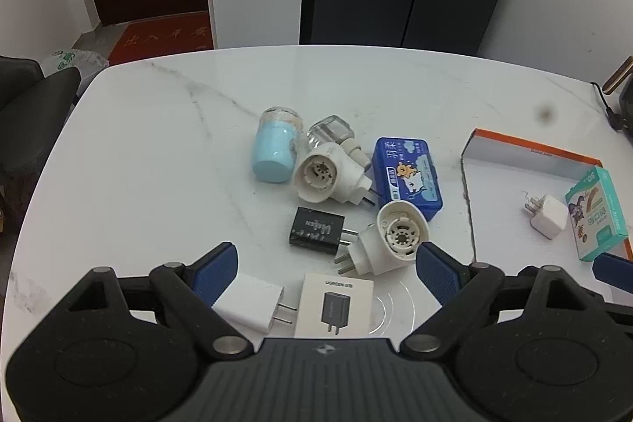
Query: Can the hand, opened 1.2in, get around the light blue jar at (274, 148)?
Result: No.
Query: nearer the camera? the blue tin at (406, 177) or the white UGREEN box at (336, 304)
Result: white UGREEN box
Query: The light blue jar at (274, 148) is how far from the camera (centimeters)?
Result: 30.7
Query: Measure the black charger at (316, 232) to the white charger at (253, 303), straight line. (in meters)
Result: 0.082
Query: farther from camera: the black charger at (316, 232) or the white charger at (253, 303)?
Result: black charger
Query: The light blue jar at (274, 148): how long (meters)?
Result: 0.078
